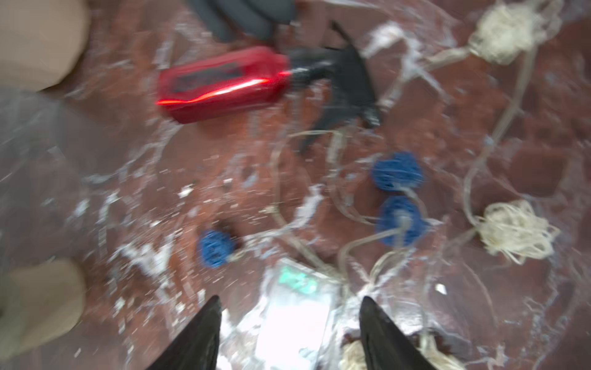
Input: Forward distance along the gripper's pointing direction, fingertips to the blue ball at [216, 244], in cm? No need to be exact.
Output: 8
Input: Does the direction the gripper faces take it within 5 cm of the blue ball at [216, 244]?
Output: no
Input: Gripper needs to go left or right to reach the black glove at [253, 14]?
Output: left
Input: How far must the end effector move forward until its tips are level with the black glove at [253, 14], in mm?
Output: 179
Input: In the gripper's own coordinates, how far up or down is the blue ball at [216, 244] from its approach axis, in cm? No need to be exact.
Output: down 4
